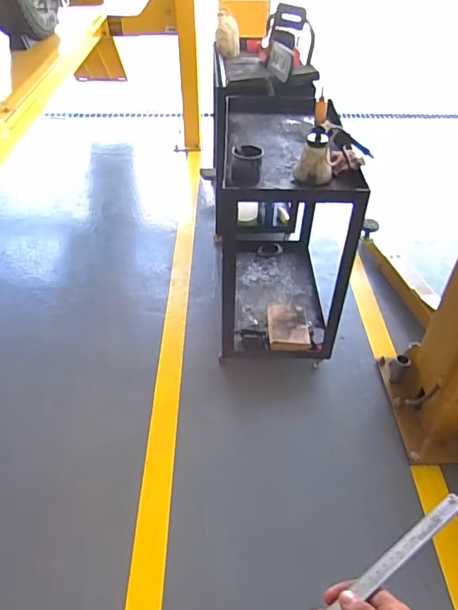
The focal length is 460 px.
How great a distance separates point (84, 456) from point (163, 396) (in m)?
0.376

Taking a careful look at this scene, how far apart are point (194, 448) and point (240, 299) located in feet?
2.623

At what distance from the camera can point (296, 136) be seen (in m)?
1.791

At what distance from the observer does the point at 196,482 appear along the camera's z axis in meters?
1.570

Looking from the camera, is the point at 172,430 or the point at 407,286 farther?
the point at 407,286

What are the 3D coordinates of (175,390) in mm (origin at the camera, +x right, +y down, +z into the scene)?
(-218, 352, 1907)

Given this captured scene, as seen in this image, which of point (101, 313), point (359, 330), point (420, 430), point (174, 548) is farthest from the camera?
point (101, 313)

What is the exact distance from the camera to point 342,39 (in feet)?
7.056

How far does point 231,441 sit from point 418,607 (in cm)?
75.9

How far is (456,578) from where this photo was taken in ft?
4.509

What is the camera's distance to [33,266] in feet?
8.396

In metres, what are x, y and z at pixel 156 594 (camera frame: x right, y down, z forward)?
(-0.214, 0.853, 1.369)

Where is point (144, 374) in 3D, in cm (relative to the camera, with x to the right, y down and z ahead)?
(-36.4, 30.0, 200.0)

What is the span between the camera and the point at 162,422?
1806 mm

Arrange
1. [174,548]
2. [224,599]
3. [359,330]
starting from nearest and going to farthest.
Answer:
[224,599] → [174,548] → [359,330]

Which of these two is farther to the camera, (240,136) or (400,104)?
(400,104)

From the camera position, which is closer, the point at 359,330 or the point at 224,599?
the point at 224,599

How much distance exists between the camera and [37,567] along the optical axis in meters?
1.369

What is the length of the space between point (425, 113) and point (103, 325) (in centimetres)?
175.8

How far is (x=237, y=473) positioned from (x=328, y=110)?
1.438 m

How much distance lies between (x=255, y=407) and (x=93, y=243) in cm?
145.9

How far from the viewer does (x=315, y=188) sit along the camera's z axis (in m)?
1.552

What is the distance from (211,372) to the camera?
201.0 cm
